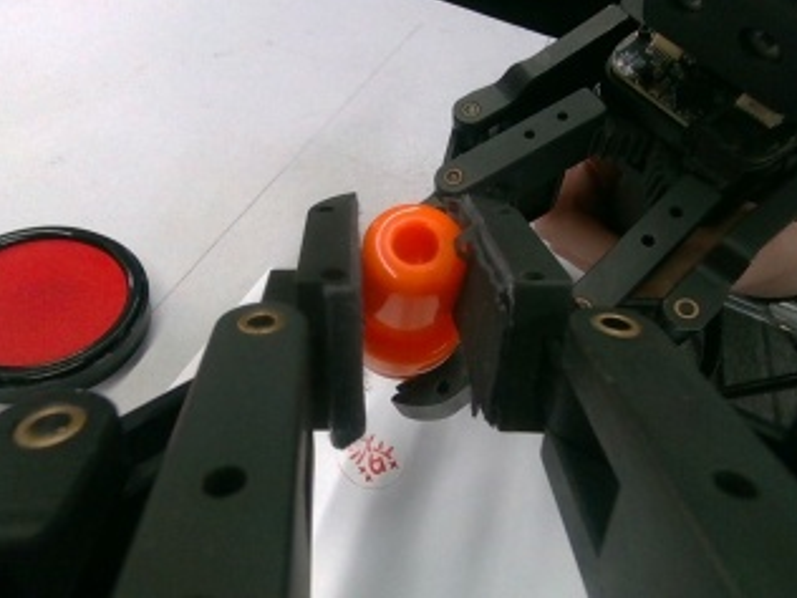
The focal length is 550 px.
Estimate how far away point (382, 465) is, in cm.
18.1
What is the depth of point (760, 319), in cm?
123.4
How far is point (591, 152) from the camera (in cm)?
15.5
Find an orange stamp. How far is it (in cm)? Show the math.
Pixel: (412, 288)
Endpoints: (413, 205), (413, 377)
Size in pixels = 377 - 205 = 172 px
Real size ≈ 3.3 cm
Distance = focal length * real size / size in pixels = 550 * 3.3 / 172 = 10.6 cm
